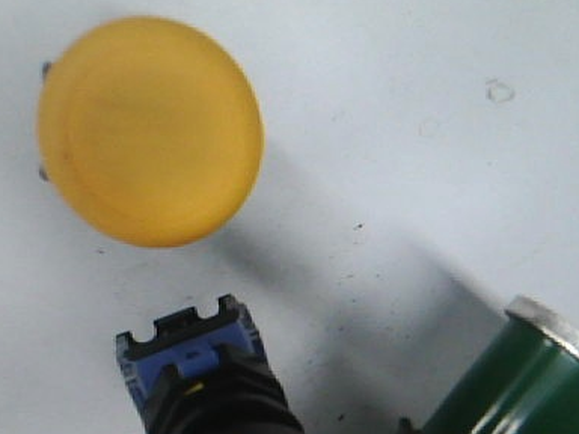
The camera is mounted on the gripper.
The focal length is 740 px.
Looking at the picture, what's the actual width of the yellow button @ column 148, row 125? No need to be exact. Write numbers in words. Four centimetres
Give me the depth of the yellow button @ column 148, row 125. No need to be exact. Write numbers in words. Thirteen centimetres
